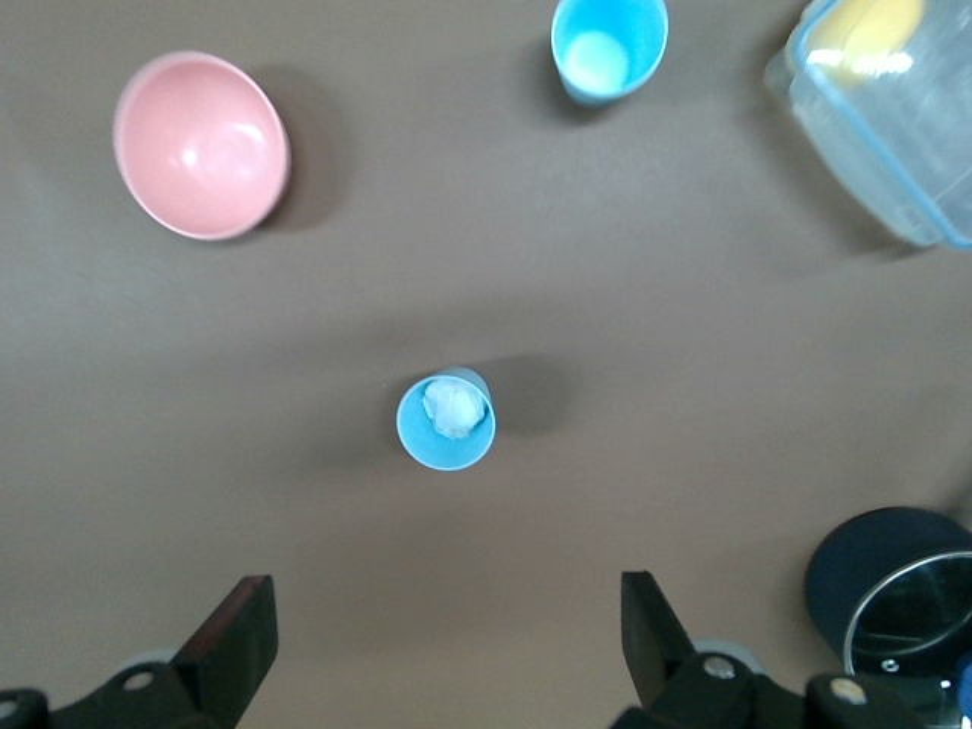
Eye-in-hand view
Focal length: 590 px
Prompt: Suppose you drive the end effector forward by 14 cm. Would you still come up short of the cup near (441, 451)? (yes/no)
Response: yes

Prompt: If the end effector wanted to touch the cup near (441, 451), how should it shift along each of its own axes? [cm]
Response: Go 2.7 cm to the left, 5.2 cm down and 33.5 cm forward.

